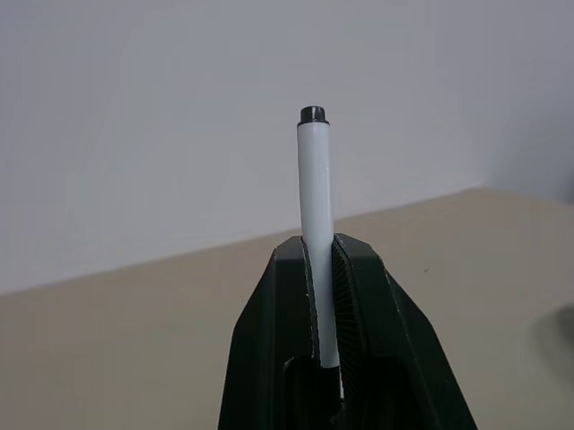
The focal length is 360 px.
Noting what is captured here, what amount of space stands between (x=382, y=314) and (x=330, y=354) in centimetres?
2.7

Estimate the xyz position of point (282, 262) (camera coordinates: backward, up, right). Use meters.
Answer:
(-0.075, -0.010, -0.001)

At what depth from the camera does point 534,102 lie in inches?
31.68

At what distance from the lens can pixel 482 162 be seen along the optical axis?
2.655 ft

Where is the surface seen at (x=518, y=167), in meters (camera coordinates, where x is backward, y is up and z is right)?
(-0.841, 0.119, 0.561)

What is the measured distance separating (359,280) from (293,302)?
0.014 m

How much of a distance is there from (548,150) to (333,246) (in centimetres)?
100.7

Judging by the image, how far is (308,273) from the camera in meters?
0.075

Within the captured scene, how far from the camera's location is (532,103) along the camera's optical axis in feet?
2.637

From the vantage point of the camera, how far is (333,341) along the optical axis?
0.278 ft

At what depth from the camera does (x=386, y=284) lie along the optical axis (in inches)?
2.72

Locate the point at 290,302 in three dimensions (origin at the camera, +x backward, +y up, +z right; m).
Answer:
(-0.065, -0.016, 0.001)

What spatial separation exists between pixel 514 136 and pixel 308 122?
0.908 meters

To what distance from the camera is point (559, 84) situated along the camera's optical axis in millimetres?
813

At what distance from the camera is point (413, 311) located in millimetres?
65

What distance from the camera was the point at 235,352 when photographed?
0.061 meters
